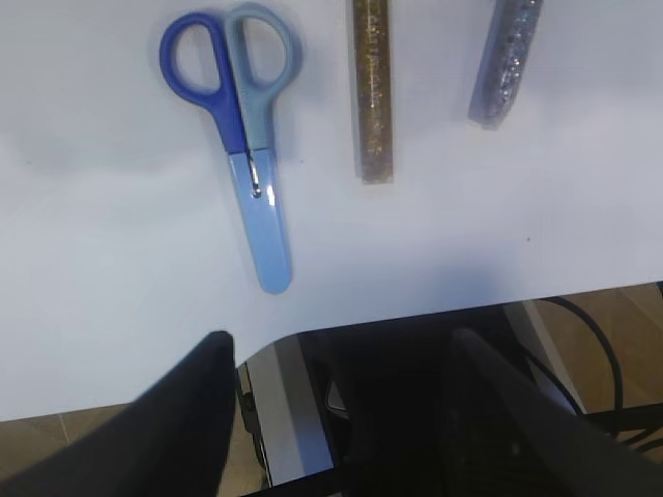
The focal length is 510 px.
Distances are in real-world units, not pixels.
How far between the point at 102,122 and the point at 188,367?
14.5 cm

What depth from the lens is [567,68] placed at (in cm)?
22.5

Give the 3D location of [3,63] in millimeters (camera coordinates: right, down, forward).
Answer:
(-126, -64, 196)

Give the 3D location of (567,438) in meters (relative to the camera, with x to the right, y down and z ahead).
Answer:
(0.034, 0.030, 0.075)

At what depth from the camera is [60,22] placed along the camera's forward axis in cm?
19.4

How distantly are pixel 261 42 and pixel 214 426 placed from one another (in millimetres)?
154

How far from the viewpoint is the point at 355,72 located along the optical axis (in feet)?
0.701

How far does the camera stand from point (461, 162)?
23.3 cm

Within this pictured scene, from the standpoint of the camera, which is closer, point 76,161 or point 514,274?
point 76,161

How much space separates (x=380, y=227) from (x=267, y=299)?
6.4cm

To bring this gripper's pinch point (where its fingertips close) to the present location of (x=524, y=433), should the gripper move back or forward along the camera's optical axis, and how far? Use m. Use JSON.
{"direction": "back", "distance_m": 0.044}

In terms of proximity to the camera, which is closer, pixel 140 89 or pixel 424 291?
pixel 140 89

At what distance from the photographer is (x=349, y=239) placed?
238mm

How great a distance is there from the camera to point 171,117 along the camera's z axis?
0.210 metres

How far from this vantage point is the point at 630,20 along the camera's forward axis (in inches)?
8.74

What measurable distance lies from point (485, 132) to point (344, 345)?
0.458 feet

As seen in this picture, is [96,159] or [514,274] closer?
[96,159]

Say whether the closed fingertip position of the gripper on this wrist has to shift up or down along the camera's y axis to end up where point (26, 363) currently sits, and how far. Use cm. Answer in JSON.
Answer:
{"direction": "down", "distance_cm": 3.0}

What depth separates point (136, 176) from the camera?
216 millimetres

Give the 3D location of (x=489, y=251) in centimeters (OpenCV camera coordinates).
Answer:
(7.7, 1.0, 24.9)

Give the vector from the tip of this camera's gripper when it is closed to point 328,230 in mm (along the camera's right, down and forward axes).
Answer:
(-4, -32, 115)

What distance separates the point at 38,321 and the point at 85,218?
0.055 metres

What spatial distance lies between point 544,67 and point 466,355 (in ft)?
0.551

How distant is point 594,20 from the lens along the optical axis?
0.220 meters

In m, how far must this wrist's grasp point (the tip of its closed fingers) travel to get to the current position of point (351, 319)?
0.133
